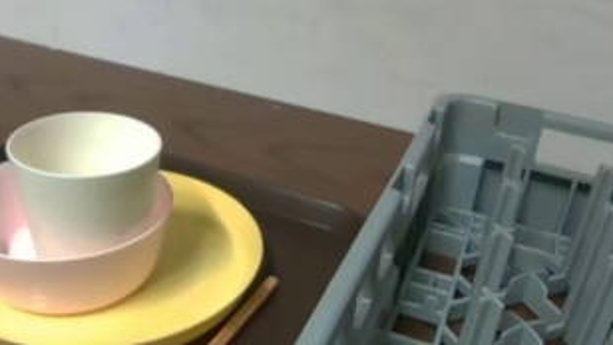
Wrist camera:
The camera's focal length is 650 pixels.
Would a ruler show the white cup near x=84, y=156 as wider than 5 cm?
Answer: Yes.
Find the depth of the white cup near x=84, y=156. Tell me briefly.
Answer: That's 35.5 cm.
